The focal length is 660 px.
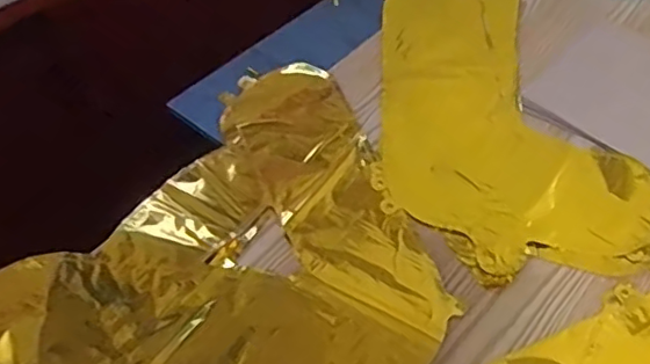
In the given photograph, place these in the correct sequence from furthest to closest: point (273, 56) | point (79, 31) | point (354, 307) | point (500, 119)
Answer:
point (79, 31) > point (273, 56) > point (500, 119) > point (354, 307)

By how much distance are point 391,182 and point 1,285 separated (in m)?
0.33

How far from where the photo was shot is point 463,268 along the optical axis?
544mm

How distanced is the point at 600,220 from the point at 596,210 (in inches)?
0.42

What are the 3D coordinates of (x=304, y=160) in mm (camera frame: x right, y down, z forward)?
(-17, -22, 642)

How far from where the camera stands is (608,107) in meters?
0.66

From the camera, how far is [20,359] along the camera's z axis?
54.2 cm

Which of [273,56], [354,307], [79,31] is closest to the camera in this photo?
[354,307]

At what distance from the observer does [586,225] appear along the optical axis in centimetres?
55.4

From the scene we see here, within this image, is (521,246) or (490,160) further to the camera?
(490,160)

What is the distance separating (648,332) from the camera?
0.49 metres

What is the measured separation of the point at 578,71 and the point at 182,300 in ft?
1.48

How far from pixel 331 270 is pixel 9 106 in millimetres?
619

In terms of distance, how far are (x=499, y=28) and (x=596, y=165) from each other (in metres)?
0.22

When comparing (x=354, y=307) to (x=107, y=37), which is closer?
(x=354, y=307)

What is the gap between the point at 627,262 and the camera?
52.8 cm

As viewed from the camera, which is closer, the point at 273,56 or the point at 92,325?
the point at 92,325

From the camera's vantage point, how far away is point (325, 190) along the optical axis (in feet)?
2.00

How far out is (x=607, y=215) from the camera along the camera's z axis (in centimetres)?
55.5

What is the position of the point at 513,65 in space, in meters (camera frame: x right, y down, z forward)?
(0.206, -0.127, 0.696)

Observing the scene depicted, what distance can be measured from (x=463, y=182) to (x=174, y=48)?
60.6 cm

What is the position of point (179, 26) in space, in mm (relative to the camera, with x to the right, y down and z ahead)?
(-216, -238, 1024)

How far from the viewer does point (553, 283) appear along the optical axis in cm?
52.9
